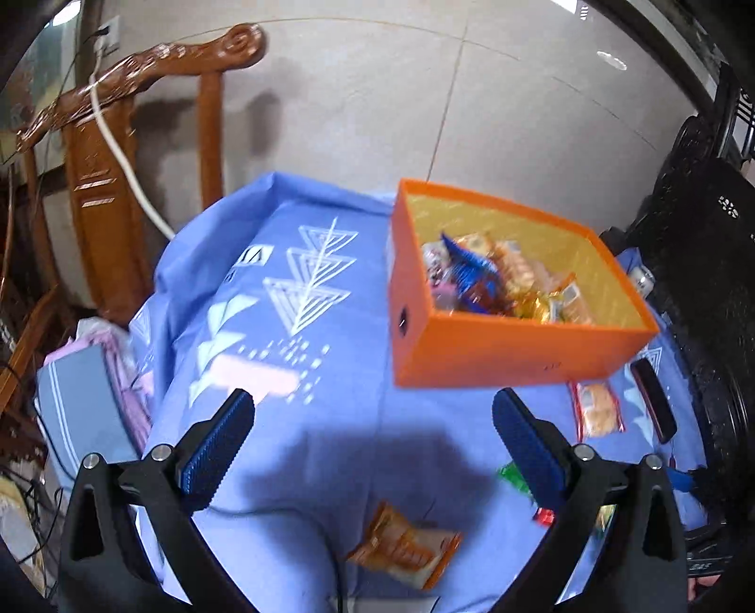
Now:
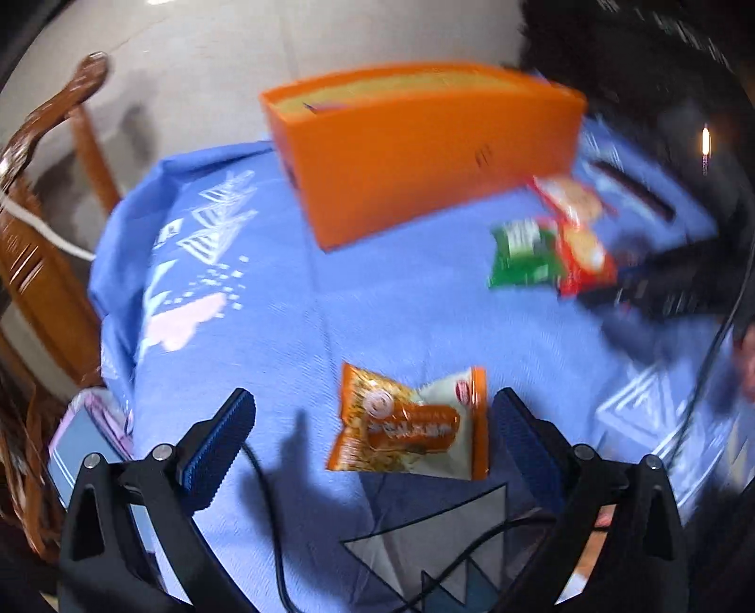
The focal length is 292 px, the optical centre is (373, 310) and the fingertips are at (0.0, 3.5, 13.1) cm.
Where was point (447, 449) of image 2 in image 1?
[417, 570]
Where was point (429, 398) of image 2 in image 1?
[423, 541]
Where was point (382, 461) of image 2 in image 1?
[377, 564]
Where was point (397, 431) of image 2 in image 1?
[394, 551]
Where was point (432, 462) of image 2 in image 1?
[405, 574]
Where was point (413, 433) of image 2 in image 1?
[404, 556]
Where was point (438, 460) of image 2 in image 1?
[408, 574]
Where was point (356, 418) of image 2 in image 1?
[375, 538]
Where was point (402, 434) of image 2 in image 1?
[397, 554]
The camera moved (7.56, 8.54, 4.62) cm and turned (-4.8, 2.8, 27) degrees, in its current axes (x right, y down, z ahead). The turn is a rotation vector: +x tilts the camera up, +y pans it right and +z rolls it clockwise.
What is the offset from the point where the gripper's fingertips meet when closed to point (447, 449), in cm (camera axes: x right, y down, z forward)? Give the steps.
Match in image 1: (417, 570)
Lens distortion: too large to triangulate
Depth by eye ~ 12.7 cm
Right of the camera ~ 3.6 cm
Down from the camera ~ 6.7 cm
From the fingertips = (right, down, depth) - fingertips = (3.6, 6.7, 12.7) - (0.0, 3.5, 13.1) = (3.6, 3.2, -0.4) cm
Is that point where the fingertips would close? no
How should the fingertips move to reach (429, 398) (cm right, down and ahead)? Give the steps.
Match in image 1: (423, 541)
Lens distortion: too large to triangulate
Depth by eye ~ 14.0 cm
Right of the camera ~ 2.8 cm
Down from the camera ~ 4.4 cm
From the fingertips = (right, down, depth) - fingertips = (2.8, 4.4, 14.0) - (0.0, 3.5, 13.1) = (2.8, 0.9, 0.9) cm
Is that point where the fingertips would close? maybe
